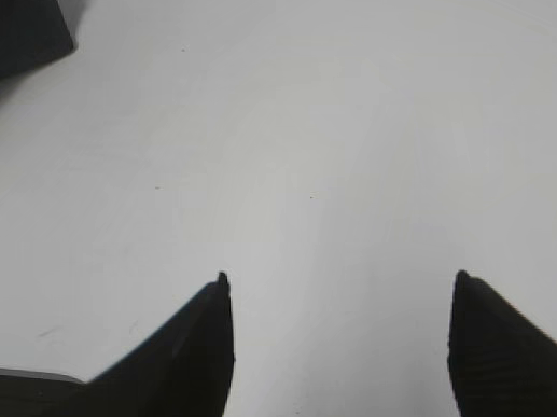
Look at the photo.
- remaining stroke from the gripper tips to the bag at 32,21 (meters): 0.36
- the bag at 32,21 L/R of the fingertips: left
